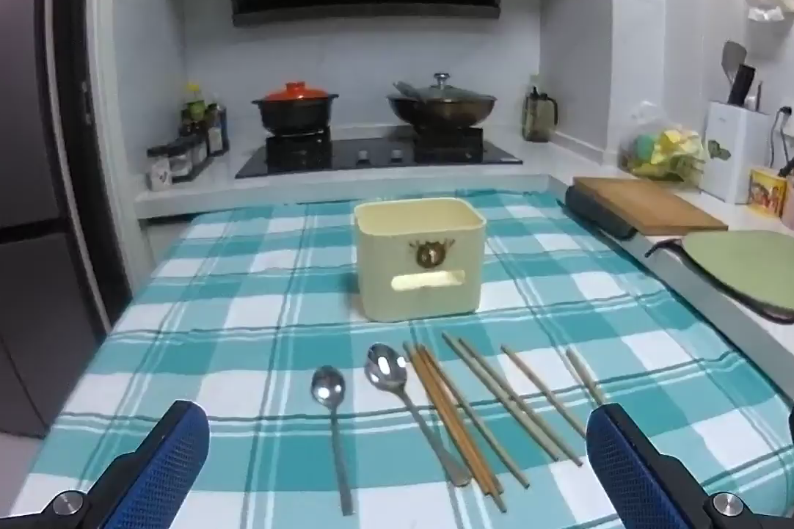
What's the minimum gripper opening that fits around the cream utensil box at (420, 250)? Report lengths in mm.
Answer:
159
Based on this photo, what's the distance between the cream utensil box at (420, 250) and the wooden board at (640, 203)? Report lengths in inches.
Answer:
20.7
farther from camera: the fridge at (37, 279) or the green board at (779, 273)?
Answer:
fridge
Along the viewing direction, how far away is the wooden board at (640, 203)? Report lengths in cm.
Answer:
79.2
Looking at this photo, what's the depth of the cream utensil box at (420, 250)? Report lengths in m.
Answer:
0.551
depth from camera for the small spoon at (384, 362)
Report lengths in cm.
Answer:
48.3
